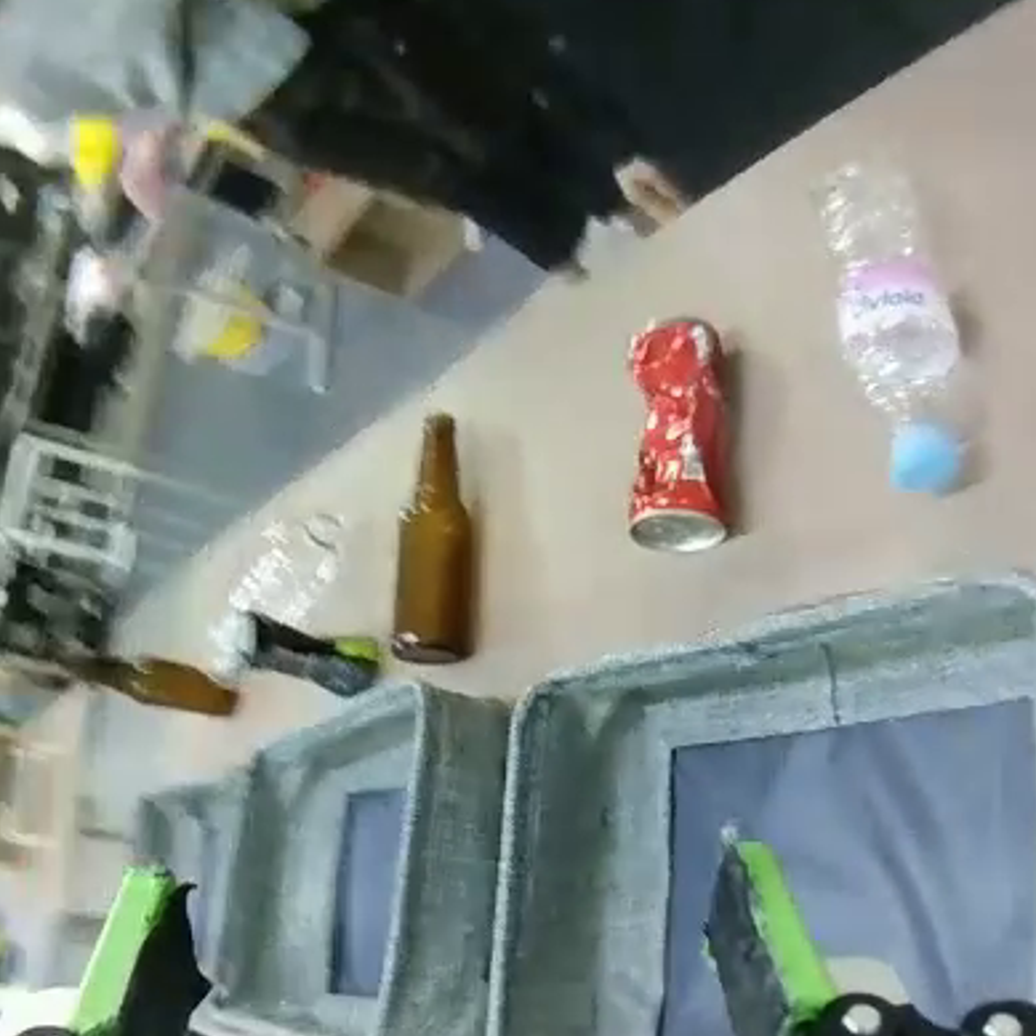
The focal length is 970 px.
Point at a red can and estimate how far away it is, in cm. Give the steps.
Pixel: (677, 352)
Opposite edges: (679, 318), (679, 549)
Apparent size = 549 - 318 = 231 px
True size ≈ 12.9 cm
Distance = focal length · true size / apparent size = 970 · 12.9 / 231 = 54.2 cm
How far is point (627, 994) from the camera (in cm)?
47.1
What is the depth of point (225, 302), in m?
3.474
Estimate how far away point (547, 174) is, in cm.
155.3
